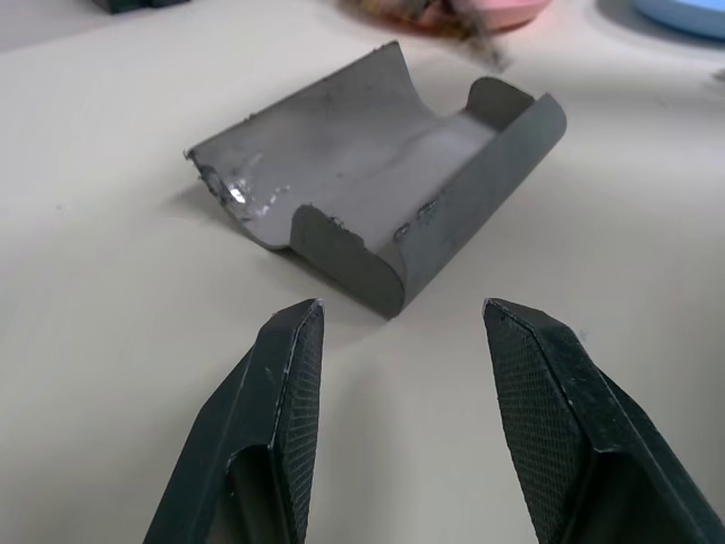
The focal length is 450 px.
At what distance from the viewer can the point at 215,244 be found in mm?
202

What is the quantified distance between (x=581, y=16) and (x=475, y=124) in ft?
0.85

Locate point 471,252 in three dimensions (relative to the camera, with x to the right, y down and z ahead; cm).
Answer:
(4.8, -1.0, 19.7)

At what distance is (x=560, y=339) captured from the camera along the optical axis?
0.08 meters

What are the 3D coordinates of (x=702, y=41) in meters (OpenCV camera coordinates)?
(0.278, -0.192, 0.362)

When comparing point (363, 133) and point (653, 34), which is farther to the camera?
point (653, 34)

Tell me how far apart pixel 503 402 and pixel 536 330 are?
0.02 m

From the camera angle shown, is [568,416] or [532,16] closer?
[568,416]

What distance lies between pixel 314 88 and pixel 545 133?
11.5 centimetres

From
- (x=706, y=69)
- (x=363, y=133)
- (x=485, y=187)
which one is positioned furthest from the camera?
(x=706, y=69)

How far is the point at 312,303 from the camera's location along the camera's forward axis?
0.331ft

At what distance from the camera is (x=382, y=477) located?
124 mm

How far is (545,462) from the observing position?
0.07 meters

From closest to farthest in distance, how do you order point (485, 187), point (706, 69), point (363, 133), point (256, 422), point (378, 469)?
point (256, 422)
point (378, 469)
point (485, 187)
point (363, 133)
point (706, 69)

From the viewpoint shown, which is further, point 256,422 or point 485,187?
point 485,187

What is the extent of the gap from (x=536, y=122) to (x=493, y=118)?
4.1 cm

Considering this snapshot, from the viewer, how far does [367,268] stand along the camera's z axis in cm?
16.1

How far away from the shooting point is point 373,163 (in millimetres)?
236

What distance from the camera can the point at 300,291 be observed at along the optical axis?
0.18 metres

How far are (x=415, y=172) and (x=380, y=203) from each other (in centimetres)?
3.0

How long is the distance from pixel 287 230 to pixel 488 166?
0.09m

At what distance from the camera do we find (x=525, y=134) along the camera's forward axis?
0.20m

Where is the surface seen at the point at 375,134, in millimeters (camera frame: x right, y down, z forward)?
(7, -77, 245)
